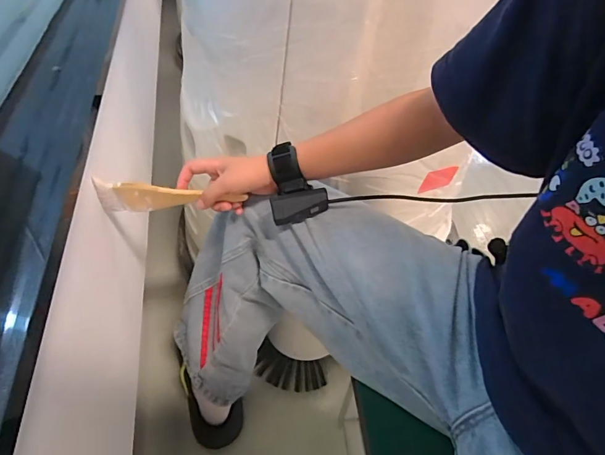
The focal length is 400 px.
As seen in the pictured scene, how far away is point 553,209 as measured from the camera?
10.11 inches

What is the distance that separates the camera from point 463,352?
1.373ft

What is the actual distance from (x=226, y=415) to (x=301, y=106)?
1.751ft

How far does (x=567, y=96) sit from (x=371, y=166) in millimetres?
239

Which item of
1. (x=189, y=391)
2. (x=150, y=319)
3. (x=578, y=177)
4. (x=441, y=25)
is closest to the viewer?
(x=578, y=177)

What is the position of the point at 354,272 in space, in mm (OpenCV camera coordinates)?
(61, 53, 471)

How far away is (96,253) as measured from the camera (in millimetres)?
603

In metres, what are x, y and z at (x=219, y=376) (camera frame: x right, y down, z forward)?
(-0.135, 0.242, 0.648)

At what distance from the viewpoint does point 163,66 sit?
6.297ft

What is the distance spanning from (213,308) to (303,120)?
13.02 inches

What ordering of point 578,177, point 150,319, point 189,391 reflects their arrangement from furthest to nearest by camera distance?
point 150,319, point 189,391, point 578,177

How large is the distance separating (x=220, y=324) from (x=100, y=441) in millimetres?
225

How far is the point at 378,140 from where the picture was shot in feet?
1.435

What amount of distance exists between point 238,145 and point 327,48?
0.672 feet

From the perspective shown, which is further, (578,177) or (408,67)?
(408,67)

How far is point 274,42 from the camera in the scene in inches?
19.62

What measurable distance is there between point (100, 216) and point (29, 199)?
92mm

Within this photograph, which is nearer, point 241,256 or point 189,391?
point 241,256

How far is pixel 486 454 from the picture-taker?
0.364 meters

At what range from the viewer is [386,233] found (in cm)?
49.5

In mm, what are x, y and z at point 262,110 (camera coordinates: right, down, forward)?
(-55, -163, 557)

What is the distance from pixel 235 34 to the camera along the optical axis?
52.7 centimetres

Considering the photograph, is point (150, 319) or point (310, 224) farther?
point (150, 319)
